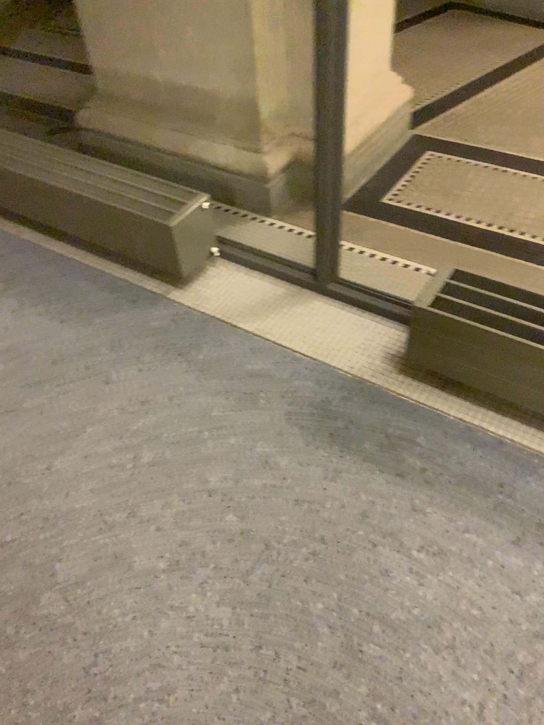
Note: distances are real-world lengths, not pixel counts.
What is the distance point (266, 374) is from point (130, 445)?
44 cm

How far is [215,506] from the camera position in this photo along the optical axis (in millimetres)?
1480

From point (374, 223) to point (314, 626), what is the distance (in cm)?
155

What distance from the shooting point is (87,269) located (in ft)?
7.18

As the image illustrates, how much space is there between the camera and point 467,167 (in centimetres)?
259

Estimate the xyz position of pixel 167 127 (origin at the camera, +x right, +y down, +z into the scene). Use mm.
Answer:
(-420, -923, 2432)

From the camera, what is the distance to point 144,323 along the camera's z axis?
197cm

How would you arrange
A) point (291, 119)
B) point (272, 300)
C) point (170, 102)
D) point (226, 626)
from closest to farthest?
point (226, 626) → point (272, 300) → point (291, 119) → point (170, 102)

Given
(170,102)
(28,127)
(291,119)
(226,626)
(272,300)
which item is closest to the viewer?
(226,626)

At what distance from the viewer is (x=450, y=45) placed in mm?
3521

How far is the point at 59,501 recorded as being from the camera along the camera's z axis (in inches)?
59.6

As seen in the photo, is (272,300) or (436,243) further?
(436,243)

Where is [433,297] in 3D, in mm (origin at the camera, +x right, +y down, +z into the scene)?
(429, -152, 1579)

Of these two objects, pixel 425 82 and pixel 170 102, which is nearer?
pixel 170 102

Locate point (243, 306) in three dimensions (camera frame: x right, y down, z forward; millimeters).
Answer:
(-90, -164, 2002)

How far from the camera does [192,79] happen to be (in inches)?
88.3

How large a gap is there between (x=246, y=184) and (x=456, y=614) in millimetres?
1726

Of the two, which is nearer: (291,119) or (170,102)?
(291,119)

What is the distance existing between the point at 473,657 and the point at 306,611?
35 centimetres

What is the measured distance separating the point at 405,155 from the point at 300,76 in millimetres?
758

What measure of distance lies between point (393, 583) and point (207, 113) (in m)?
1.83

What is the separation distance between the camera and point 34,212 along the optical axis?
7.37ft

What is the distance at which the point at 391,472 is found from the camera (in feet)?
4.97
